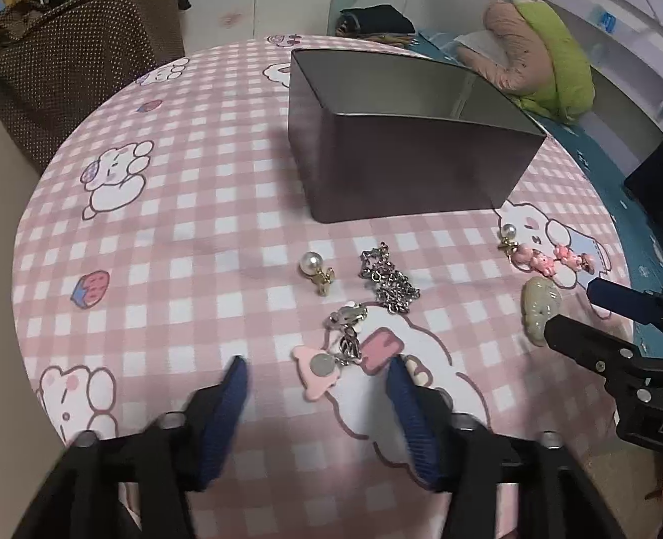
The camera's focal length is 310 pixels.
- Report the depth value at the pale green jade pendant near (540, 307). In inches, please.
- 6.2 in
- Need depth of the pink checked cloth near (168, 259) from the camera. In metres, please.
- 0.148 m
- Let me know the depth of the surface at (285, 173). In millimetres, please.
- 192 mm
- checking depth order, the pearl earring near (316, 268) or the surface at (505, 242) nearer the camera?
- the pearl earring near (316, 268)
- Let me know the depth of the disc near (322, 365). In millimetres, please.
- 129 mm
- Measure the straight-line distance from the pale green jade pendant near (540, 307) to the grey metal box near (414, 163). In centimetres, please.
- 11.5 cm
